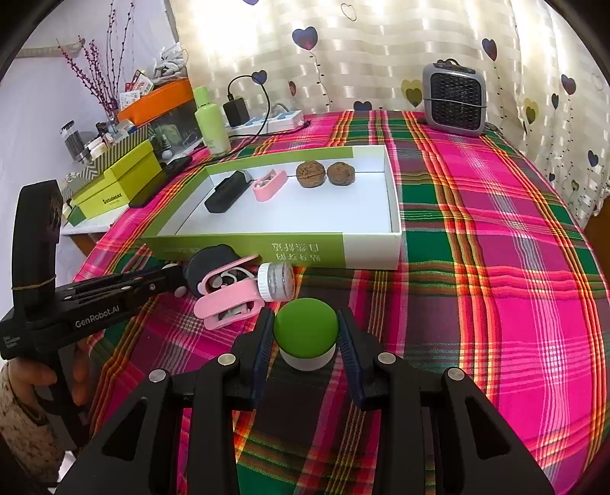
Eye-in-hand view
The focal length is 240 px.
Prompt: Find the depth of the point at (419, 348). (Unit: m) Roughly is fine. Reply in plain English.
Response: The point at (419, 348) appears at a camera distance of 0.12 meters.

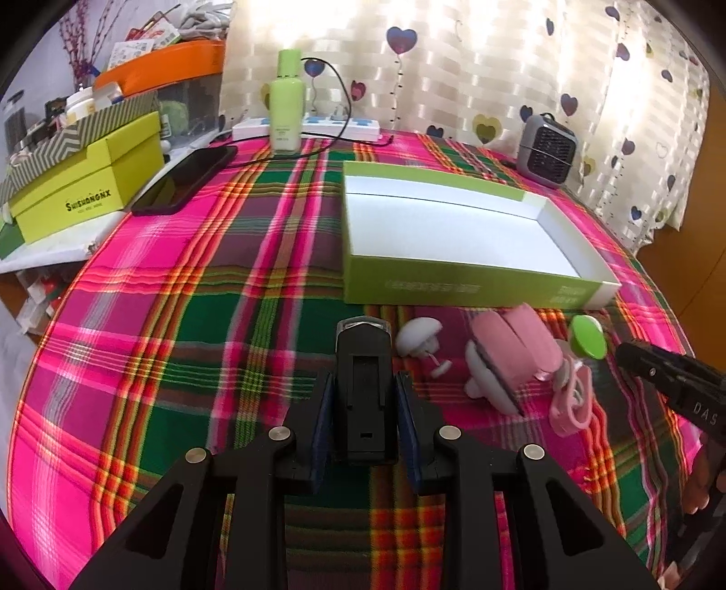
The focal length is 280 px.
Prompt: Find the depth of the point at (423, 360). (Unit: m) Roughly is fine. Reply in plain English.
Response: The point at (423, 360) appears at a camera distance of 0.15 meters.

